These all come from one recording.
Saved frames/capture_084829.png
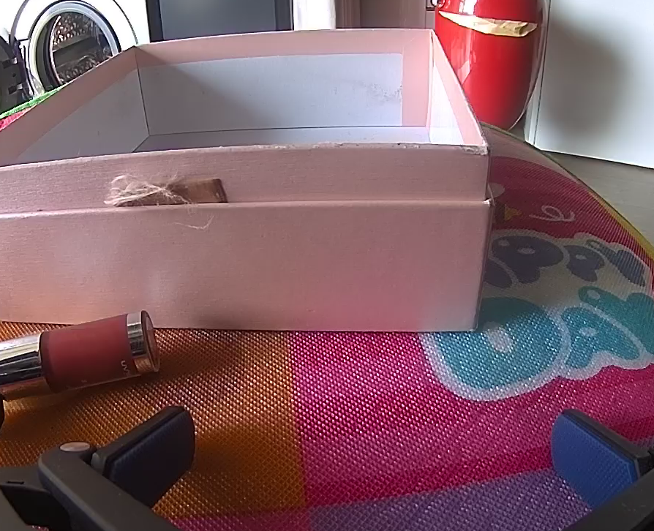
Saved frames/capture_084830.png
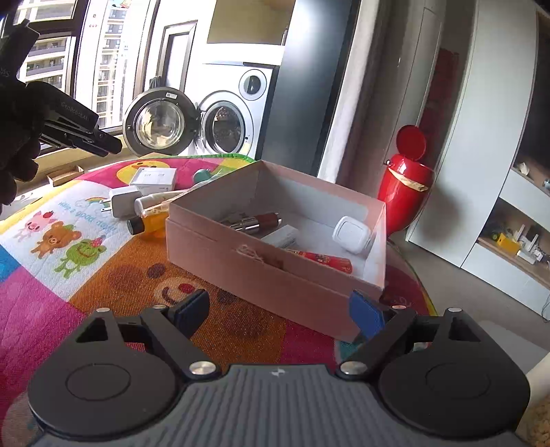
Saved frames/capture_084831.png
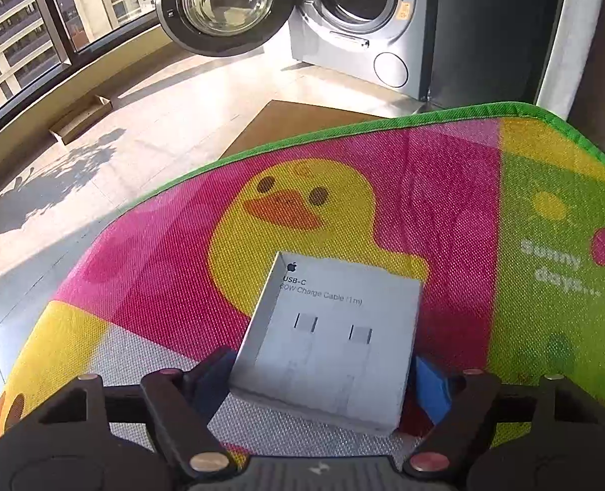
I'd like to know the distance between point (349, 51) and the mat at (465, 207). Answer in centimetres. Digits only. 118.6
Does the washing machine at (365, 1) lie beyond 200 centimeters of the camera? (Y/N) N
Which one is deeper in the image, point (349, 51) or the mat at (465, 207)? point (349, 51)
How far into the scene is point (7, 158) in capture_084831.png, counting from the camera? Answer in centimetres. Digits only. 127.3
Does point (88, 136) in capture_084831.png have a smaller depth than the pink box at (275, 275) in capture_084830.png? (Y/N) N
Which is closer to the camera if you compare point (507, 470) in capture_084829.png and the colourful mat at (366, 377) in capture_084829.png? point (507, 470) in capture_084829.png
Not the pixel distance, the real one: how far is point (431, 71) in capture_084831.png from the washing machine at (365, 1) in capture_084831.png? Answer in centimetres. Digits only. 34.7
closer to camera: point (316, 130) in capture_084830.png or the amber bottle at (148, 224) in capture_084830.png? amber bottle at (148, 224) in capture_084830.png
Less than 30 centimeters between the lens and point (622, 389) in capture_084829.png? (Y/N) Y
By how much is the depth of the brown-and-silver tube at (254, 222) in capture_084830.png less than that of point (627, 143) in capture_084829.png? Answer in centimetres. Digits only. 113.8
